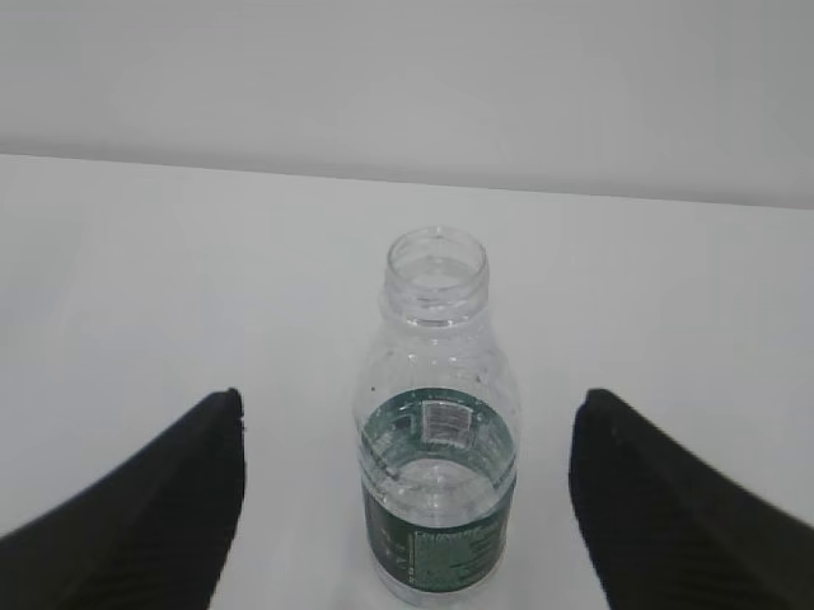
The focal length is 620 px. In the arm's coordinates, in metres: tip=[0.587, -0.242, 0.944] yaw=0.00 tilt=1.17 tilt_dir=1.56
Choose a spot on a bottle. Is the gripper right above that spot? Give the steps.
Bottle: at (436, 403)
Going straight down, the gripper lands: below the picture
Offset right in the picture: about 0.014 m
Offset up in the picture: about 0.043 m
Picture right, in the arm's axes = (cos(yaw), sin(yaw)) = (cos(0.00), sin(0.00)) = (1.000, 0.000)
Picture up, in the arm's axes = (-sin(yaw), cos(yaw)) = (0.000, 1.000)
Move = offset right * picture right + offset up * picture up = 0.014 * (1.000, 0.000) + 0.043 * (0.000, 1.000) = (0.014, 0.043) m
New position = tip + move = (0.587, -0.242) + (0.014, 0.043) = (0.601, -0.199) m
Length of the move = sqrt(0.014^2 + 0.043^2) = 0.045 m
Lined up (within 0.02 m)? 0.045 >= 0.02, so no
